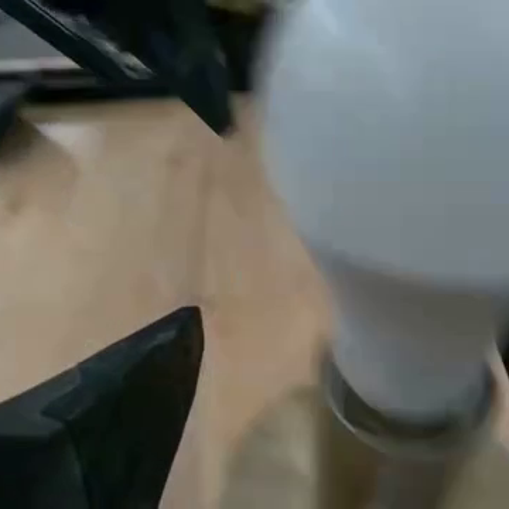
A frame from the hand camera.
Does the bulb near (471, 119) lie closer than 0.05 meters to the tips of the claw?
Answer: no
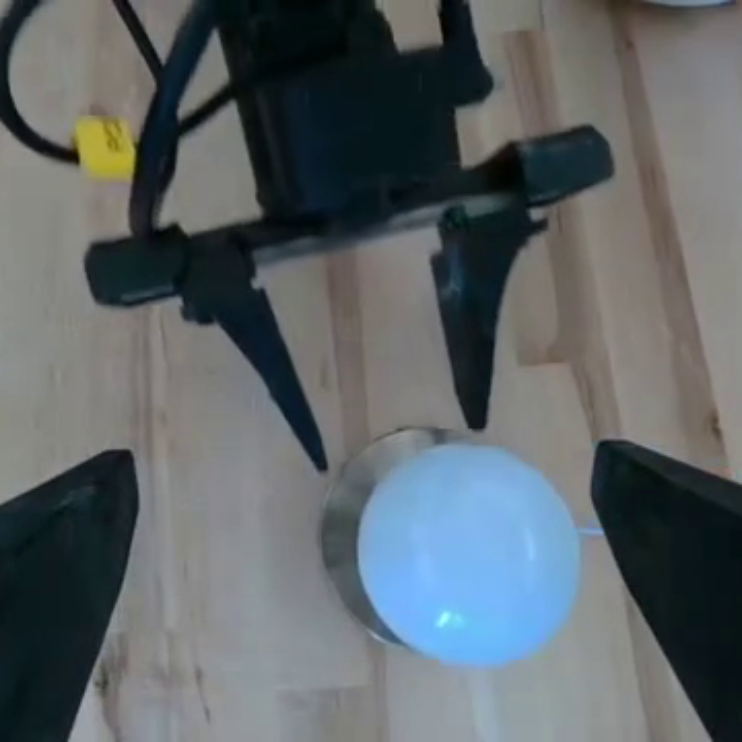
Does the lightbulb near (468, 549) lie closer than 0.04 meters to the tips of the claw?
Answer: no
